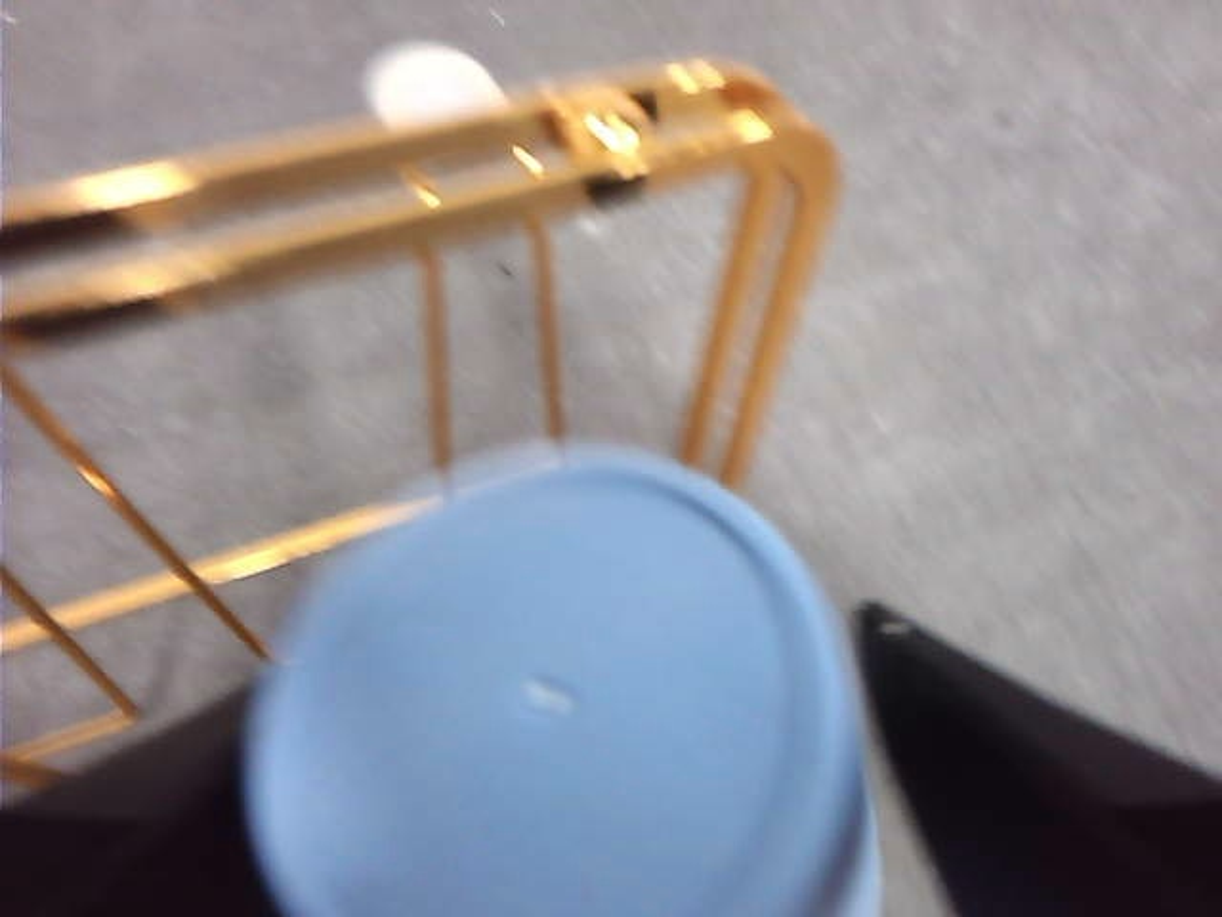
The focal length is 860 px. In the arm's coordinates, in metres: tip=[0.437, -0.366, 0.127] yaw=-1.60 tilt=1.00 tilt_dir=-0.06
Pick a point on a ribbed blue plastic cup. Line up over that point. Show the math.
Ribbed blue plastic cup: at (566, 698)
Where the gripper would land: (624, 635)
Gap right in the picture ~ -0.007 m
Gap up in the picture ~ -0.026 m
Picture right, in the arm's axes = (cos(yaw), sin(yaw)) = (cos(-1.60), sin(-1.60)) = (-0.029, -1.000)
Picture up, in the arm's axes = (-sin(yaw), cos(yaw)) = (1.000, -0.029)
Move = gap right * picture right + gap up * picture up = -0.007 * (-0.029, -1.000) + (-0.026) * (1.000, -0.029) = (-0.026, 0.008) m
Target = tip + move = (0.437, -0.366) + (-0.026, 0.008) = (0.411, -0.358) m
Length of the move = sqrt((-0.026)**2 + 0.008**2) = 0.027 m
Lined up to begin with (within 0.02 m)? 0.027 >= 0.02, so no
